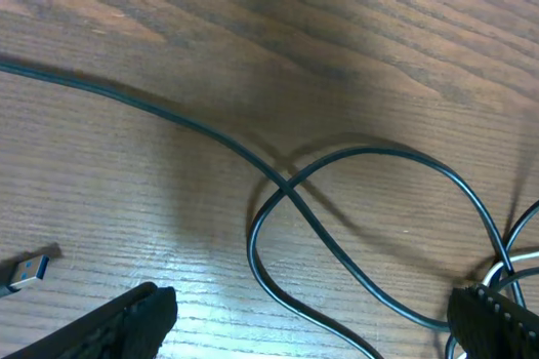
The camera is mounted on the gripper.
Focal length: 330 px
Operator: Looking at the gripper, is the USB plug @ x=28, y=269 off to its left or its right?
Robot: Left
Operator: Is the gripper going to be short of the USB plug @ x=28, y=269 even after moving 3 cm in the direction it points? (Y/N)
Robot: Y
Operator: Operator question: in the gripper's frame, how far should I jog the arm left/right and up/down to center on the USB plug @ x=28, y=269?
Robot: Left by 13.6 cm, down by 3.3 cm
